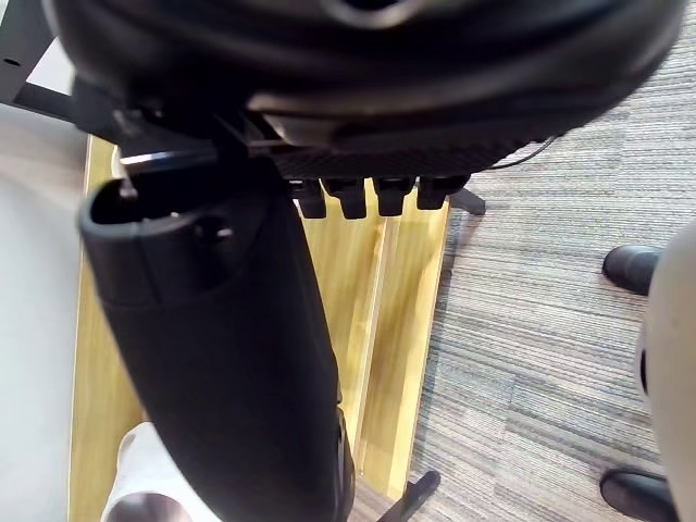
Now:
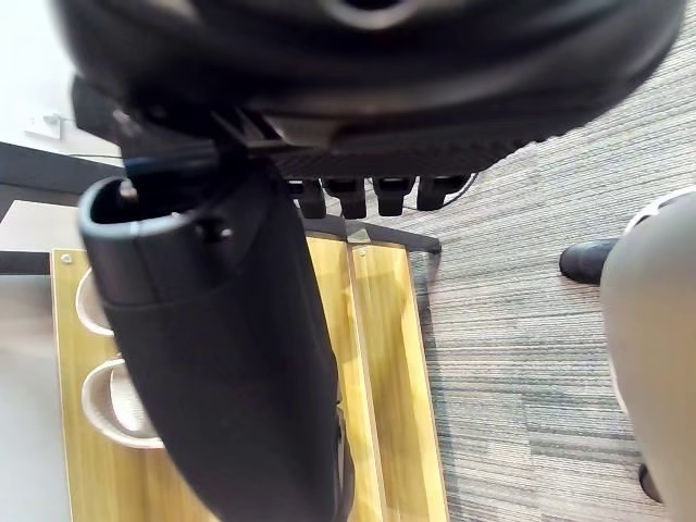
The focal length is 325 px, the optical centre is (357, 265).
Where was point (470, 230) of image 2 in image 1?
[522, 200]
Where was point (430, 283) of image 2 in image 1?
[461, 245]
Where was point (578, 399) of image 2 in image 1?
[569, 395]
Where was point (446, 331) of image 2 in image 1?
[461, 297]
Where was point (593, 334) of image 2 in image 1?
[609, 339]
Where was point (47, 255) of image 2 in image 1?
hidden
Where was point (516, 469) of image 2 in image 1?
[485, 438]
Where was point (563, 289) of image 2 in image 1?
[597, 288]
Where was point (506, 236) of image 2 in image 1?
[558, 217]
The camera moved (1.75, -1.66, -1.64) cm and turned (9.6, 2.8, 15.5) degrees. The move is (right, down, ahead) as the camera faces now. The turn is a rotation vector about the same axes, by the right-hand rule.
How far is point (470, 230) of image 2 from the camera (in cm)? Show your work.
In image 1: (522, 200)
Lens distortion: small
Without the rotation = (522, 200) rotated by (-9.6, -2.8, -15.5) degrees = (483, 218)
Shift in x = 483 - 470 = 13 px
Pixels from centre = 483 - 357 = 126 px
Depth = (focal length × move right - pixels from centre × move ahead) / shift = (325 × 1.75 - 126 × (-1.64)) / 13 = (568.75 - (-206.64)) / 13 = 775.39 / 13 = 59.6 cm
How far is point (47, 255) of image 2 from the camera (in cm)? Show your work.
In image 1: hidden, so can't triangulate
Estimated depth ≈ 34.1 cm
